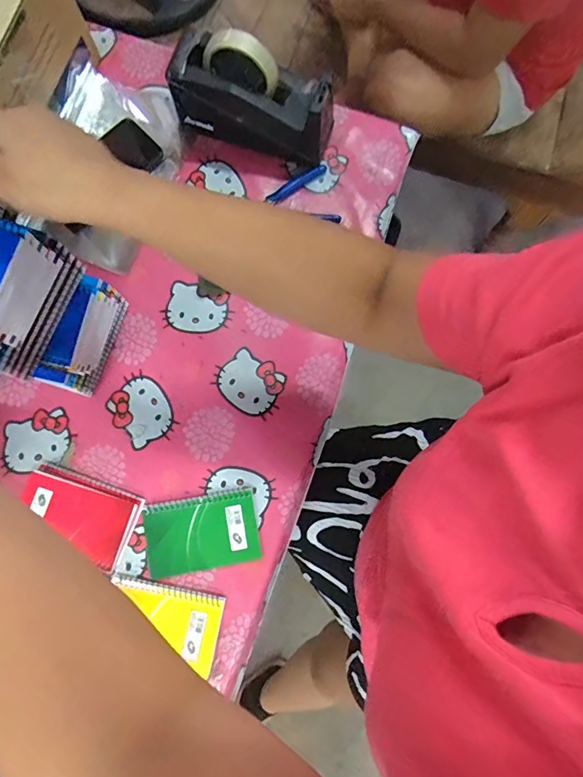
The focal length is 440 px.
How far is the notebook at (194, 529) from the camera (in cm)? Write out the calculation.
Edge pixels: (145, 543), (258, 524)
Real size ≈ 13.6 cm
Apparent size = √((258 - 145)² + (543 - 524)²) = 115 px
Depth = focal length × real size / apparent size = 440 × 13.6 / 115 = 52.0 cm
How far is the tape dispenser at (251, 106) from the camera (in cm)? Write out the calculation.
Edge pixels: (168, 65), (333, 120)
Real size ≈ 22.2 cm
Apparent size = √((333 - 168)² + (120 - 65)²) = 174 px
Depth = focal length × real size / apparent size = 440 × 22.2 / 174 = 56.1 cm
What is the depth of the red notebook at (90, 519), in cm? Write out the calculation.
Edge pixels: (24, 489), (130, 537)
Real size ≈ 13.9 cm
Apparent size = √((130 - 24)² + (537 - 489)²) = 116 px
Depth = focal length × real size / apparent size = 440 × 13.9 / 116 = 52.7 cm
